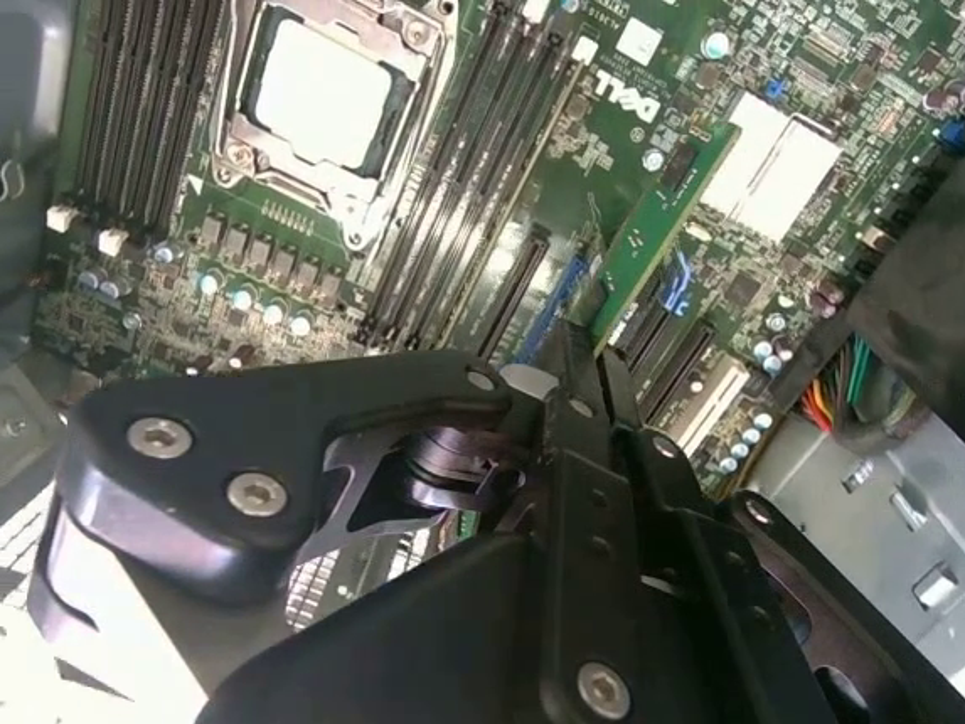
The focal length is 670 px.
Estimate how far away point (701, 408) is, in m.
0.29
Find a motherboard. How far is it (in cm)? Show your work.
Position in the image: (300, 181)
Endpoints: (46, 244), (881, 244)
Size in pixels = 881 − 46 = 835 px
Real size ≈ 34.7 cm
Distance from the camera = focal length × real size / size in pixels = 670 × 34.7 / 835 = 27.8 cm
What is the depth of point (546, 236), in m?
0.27
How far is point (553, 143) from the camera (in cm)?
25.7
